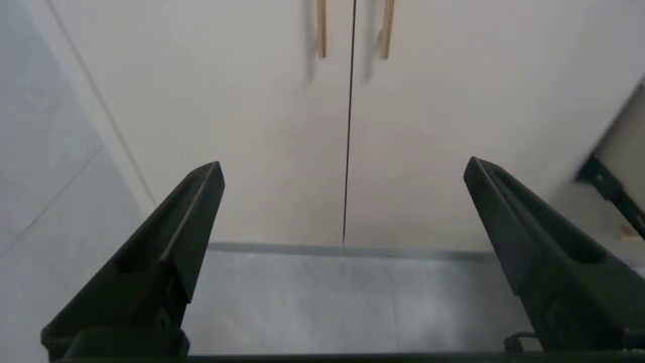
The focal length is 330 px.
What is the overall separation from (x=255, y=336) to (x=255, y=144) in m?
0.467

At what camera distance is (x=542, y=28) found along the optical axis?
424mm

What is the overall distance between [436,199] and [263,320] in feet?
1.625

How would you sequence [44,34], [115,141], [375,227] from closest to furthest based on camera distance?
[44,34] < [115,141] < [375,227]

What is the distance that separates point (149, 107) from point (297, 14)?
0.935 ft

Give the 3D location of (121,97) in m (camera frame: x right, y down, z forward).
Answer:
(-0.320, -0.140, 0.516)

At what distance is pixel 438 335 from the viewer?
2.505ft

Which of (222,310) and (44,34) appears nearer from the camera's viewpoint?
(44,34)

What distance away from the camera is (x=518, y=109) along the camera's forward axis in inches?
20.07

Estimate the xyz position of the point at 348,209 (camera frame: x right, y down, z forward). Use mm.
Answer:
(55, 50, 702)

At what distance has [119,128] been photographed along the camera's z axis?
557mm

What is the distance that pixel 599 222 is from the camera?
2.283 ft

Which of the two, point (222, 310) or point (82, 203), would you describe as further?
point (222, 310)

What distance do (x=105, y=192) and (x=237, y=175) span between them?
236 millimetres

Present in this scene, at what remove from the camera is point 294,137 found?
0.566 m

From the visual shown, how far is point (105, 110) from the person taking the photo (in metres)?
0.531

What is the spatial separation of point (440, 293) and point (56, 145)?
0.849 meters

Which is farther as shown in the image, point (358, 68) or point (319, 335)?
point (319, 335)

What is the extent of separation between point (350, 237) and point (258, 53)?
0.467m

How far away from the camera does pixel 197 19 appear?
16.91 inches

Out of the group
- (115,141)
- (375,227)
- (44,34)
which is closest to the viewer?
(44,34)

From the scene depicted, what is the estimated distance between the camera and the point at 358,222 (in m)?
0.733

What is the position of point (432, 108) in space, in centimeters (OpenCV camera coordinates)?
(17.4, -12.2, 51.6)
